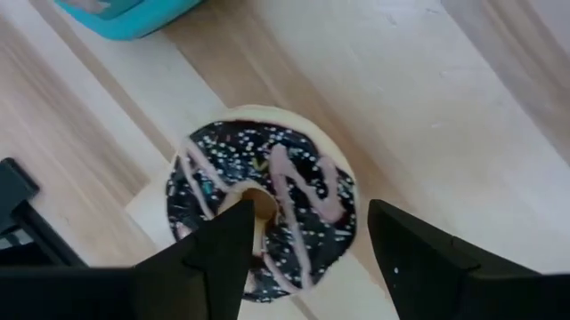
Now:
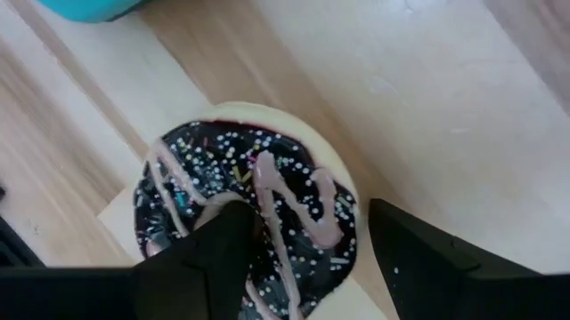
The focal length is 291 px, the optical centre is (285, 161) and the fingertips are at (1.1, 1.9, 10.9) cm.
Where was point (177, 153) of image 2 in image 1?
[204, 148]
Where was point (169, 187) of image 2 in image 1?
[197, 177]
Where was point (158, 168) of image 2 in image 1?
[187, 162]
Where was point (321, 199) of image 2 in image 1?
[326, 181]
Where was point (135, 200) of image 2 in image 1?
[167, 190]
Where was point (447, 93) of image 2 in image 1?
[426, 95]
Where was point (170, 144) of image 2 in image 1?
[197, 141]
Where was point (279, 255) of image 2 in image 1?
[292, 231]
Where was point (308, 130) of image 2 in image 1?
[312, 125]
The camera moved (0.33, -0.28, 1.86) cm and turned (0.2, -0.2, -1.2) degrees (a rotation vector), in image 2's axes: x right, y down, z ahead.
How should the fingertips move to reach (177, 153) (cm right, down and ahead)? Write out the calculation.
In image 1: (204, 148)
Lens distortion: small
With the camera's turn undone = (204, 148) rotated by (-0.2, 0.2, 1.2) degrees = (205, 147)
Disparity in x = 205 - 177 = 28 px
Pixels from centre = 205 - 285 = -80 px
Depth = (focal length * move right - pixels from centre * move ahead) / disparity = (291 * 0.33 - (-80) * 1.86) / 28 = (96.03 - (-148.8)) / 28 = 244.83 / 28 = 8.7 cm
Right of the camera = (x - centre x) * depth / focal length = (177 - 285) * 8.7 / 291 = -3.2 cm
Down from the camera = (y - centre y) * depth / focal length = (153 - 161) * 8.7 / 291 = -0.2 cm
From the fingertips = (right, down, depth) - fingertips = (-3.2, -0.2, 8.7) - (1.1, 1.9, 10.9) = (-4.3, -2.1, -2.2) cm
Would the fingertips close on that exact spot? no
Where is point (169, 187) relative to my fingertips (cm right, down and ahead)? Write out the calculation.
In image 1: (197, 177)
Lens distortion: small
With the camera's turn undone = (197, 177) rotated by (-0.2, 0.2, 1.2) degrees = (198, 176)
Disparity in x = 198 - 169 = 29 px
Pixels from centre = 198 - 285 = -87 px
Depth = (focal length * move right - pixels from centre * move ahead) / disparity = (291 * 0.33 - (-87) * 1.86) / 29 = (96.03 - (-161.82)) / 29 = 257.85 / 29 = 8.9 cm
Right of the camera = (x - centre x) * depth / focal length = (169 - 285) * 8.9 / 291 = -3.5 cm
Down from the camera = (y - centre y) * depth / focal length = (187 - 161) * 8.9 / 291 = 0.8 cm
From the fingertips = (right, down, depth) - fingertips = (-3.5, 0.8, 8.9) - (1.1, 1.9, 10.9) = (-4.6, -1.1, -2.0) cm
Would the fingertips close on that exact spot? maybe
